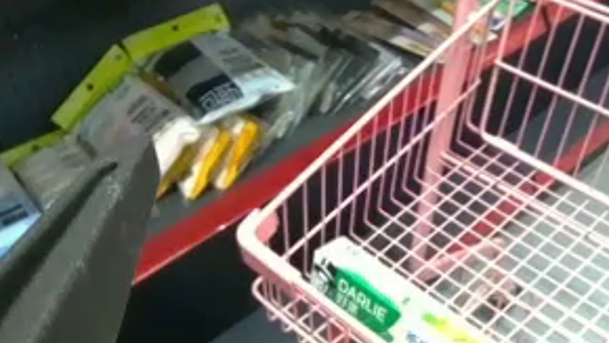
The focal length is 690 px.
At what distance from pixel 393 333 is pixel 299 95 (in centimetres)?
46.0

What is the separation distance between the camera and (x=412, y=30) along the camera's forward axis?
3.878 ft

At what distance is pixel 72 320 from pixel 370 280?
56.2 centimetres

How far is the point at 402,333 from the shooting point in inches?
23.77

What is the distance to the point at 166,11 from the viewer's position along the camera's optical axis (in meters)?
1.077

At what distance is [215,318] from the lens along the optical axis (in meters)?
1.256

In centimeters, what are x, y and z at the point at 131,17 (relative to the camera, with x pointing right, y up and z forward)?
(-25.7, 22.4, 104.6)

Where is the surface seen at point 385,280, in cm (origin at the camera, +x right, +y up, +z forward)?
(7.1, -10.1, 63.0)

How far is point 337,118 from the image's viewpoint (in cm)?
102.8

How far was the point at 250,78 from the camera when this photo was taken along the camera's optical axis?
0.960m

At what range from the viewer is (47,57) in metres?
1.000

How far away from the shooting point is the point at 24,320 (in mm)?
84

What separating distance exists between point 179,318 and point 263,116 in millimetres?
421

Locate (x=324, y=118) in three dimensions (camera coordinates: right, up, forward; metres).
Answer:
(0.025, 0.076, 1.025)

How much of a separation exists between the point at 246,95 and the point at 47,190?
28.2 centimetres

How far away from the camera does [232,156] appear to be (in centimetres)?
95.2
